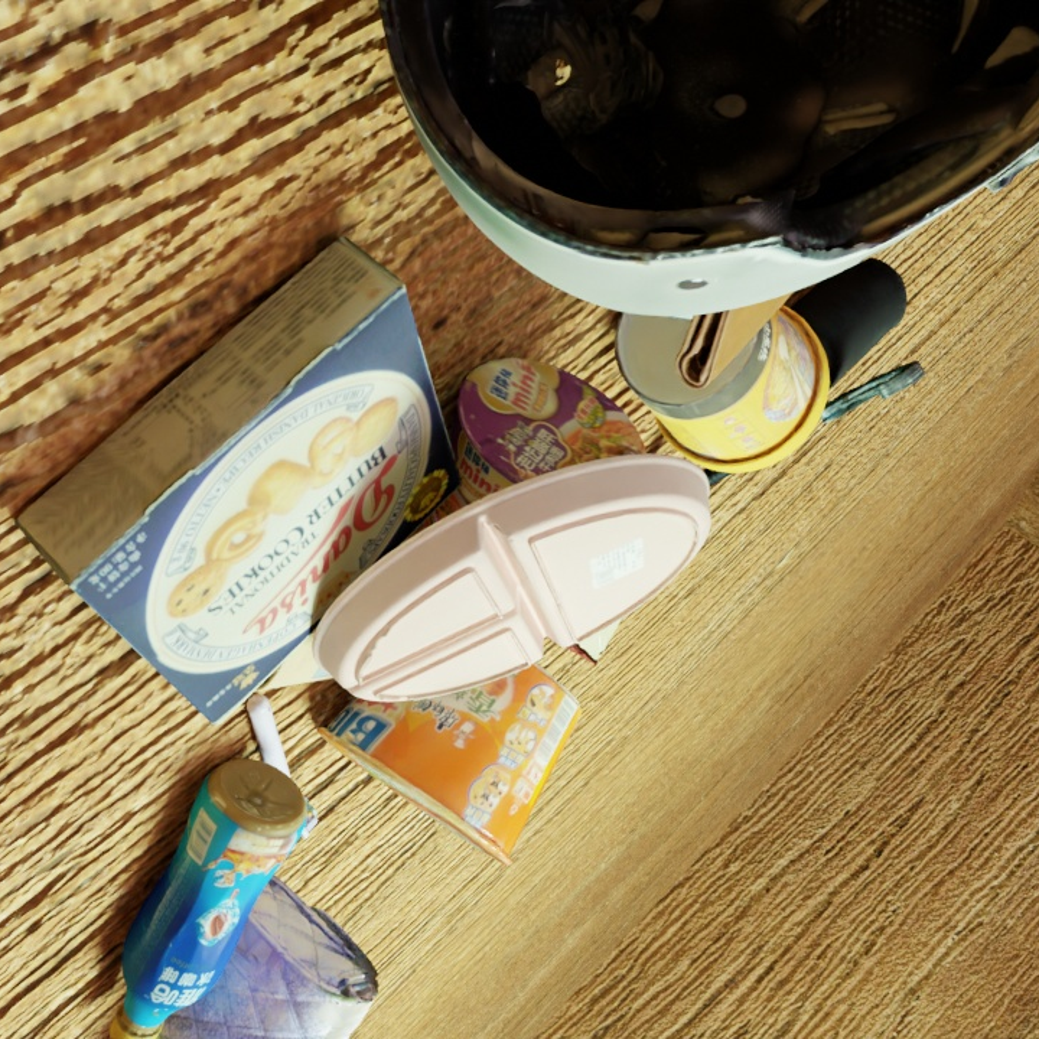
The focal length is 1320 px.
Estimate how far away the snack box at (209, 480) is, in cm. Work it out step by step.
Opposite edges: (76, 594), (409, 299)
Actual span ~ 20.3 cm
Span in the image = sqrt((409 - 76)**2 + (594 - 299)**2) = 445 px
Depth = focal length * actual span / span in the image = 1320 * 20.3 / 445 = 60.2 cm
